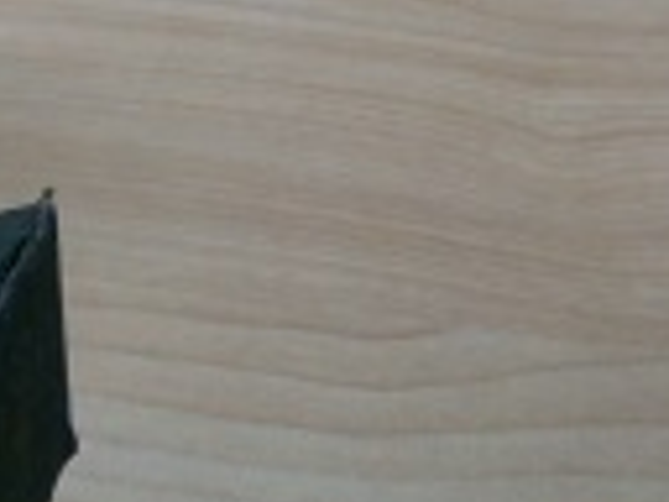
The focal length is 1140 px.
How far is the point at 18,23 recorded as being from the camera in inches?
10.19

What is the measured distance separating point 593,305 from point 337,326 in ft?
0.14

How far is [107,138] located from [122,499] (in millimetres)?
82

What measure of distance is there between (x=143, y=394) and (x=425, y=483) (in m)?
0.05

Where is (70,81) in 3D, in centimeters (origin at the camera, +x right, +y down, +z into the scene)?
(-5.7, -3.7, 24.4)

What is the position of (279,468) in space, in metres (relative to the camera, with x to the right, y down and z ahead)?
(-0.009, 0.034, 0.179)

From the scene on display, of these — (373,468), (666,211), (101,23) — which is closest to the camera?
(373,468)

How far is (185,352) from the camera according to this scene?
195 mm

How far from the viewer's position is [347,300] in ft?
0.65

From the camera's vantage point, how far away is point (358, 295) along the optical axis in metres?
0.20

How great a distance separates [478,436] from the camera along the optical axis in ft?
0.59

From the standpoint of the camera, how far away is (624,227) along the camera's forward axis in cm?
20.3

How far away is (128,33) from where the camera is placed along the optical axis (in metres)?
0.25

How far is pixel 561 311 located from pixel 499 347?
1.3 centimetres

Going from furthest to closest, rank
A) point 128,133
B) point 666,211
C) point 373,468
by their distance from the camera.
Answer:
point 128,133 > point 666,211 > point 373,468

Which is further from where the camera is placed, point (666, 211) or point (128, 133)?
point (128, 133)

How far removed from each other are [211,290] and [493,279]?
0.05 m

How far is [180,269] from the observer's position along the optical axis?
0.21m

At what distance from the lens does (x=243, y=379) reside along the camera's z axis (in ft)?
0.62

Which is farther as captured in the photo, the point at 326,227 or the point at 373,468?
the point at 326,227

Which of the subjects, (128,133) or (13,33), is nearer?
(128,133)

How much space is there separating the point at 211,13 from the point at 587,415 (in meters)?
0.13

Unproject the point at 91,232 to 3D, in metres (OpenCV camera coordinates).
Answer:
(-0.046, -0.004, 0.215)
